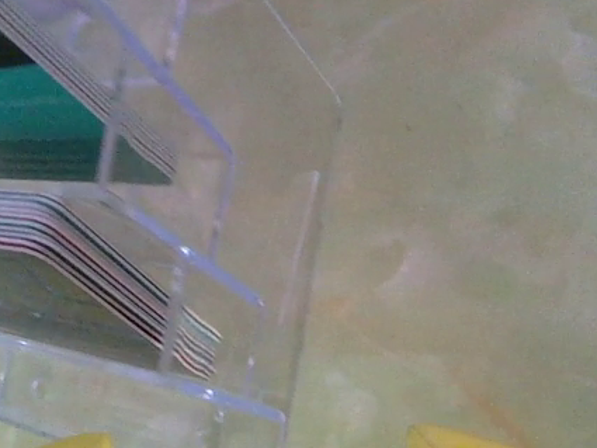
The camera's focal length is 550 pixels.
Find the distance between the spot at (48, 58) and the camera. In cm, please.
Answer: 7.9 cm.
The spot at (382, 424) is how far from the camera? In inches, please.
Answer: 4.8 in.
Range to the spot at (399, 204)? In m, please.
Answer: 0.132 m.
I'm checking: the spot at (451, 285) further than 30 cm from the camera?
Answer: Nope.
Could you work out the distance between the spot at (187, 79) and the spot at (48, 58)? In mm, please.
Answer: 92 mm.
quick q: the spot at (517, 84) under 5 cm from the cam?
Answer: Nope.
